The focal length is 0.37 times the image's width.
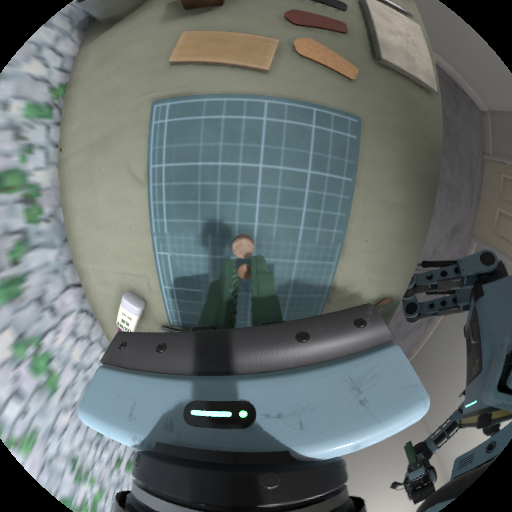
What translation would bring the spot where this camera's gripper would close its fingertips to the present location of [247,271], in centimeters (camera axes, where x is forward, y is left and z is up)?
(-0.3, -0.2, -0.2)

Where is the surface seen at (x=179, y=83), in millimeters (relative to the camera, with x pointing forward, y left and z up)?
(127, 80, 180)

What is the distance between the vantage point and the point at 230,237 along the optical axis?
0.200 meters

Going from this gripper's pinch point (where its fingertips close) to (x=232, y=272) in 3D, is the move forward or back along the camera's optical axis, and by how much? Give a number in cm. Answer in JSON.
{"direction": "back", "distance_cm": 2.1}

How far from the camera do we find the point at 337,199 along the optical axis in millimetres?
184

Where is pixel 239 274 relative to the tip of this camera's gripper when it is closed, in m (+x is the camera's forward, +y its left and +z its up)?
(-0.002, 0.004, -0.005)

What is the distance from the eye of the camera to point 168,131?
149 millimetres

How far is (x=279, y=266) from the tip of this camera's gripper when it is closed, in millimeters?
74

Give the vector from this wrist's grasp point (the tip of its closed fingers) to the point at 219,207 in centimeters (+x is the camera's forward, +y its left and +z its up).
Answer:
(3.4, 2.8, 5.9)

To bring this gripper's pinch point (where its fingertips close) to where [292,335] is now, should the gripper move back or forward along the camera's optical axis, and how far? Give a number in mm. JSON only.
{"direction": "back", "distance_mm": 95}

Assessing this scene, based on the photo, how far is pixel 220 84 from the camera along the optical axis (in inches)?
5.20

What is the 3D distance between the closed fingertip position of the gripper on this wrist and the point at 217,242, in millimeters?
65

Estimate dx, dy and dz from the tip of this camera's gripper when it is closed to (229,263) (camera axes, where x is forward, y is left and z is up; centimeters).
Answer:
(-1.0, 1.1, 0.4)

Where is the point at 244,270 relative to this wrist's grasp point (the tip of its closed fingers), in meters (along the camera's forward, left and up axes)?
(-0.004, 0.000, -0.001)

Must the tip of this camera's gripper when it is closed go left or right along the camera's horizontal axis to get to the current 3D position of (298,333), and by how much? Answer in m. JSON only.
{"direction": "right", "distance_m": 0.023}

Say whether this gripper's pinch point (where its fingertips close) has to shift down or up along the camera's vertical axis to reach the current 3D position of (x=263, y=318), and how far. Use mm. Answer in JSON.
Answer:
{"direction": "down", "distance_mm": 18}

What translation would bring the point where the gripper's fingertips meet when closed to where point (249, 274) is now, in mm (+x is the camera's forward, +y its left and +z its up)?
(-2, -4, -5)

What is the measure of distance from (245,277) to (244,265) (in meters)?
0.011
